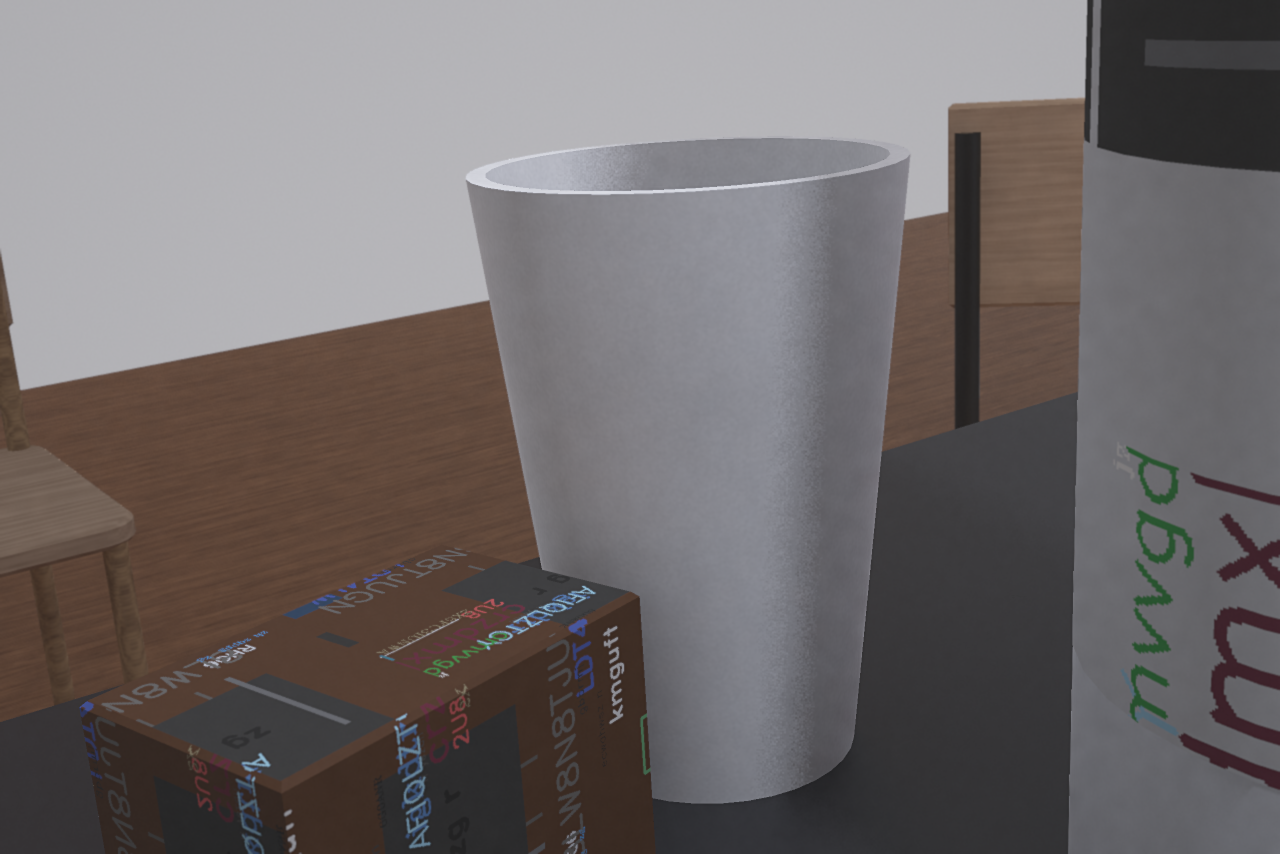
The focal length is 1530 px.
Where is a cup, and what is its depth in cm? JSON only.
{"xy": [708, 421], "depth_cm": 21.8}
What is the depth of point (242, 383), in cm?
418.3
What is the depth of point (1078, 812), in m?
0.20
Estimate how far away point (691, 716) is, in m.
0.24
